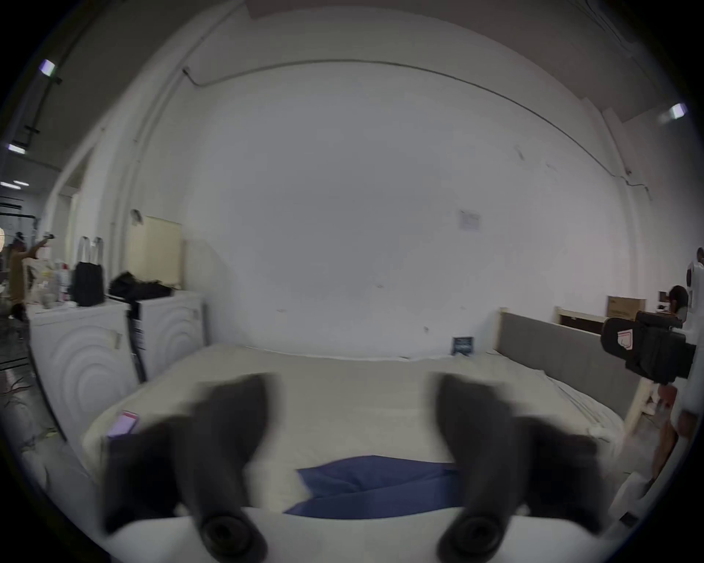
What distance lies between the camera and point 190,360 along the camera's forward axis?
885 millimetres

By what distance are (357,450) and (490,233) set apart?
1609mm

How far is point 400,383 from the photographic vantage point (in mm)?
964

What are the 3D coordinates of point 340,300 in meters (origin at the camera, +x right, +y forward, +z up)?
(-0.080, 1.369, -0.122)

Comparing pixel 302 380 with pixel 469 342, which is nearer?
pixel 302 380

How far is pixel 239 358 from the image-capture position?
1.09 meters

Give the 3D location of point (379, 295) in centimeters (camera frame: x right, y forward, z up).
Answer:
(17.9, 136.2, -8.8)

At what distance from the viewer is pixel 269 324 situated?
1.38m

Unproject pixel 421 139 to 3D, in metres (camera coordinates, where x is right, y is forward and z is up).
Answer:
(0.553, 1.360, 1.147)

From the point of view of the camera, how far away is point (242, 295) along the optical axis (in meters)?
1.39

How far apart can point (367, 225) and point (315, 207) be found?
1.257 ft

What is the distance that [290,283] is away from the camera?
1.38 m

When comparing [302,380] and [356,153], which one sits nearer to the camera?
[302,380]

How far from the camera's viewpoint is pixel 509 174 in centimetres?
134.0

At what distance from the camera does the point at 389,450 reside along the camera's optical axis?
0.49 m

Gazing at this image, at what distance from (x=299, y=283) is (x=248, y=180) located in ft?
3.06

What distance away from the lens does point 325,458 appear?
454 mm

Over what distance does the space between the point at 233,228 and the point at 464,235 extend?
171.6 centimetres

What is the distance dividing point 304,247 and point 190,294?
2.696 ft

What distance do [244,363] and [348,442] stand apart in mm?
785
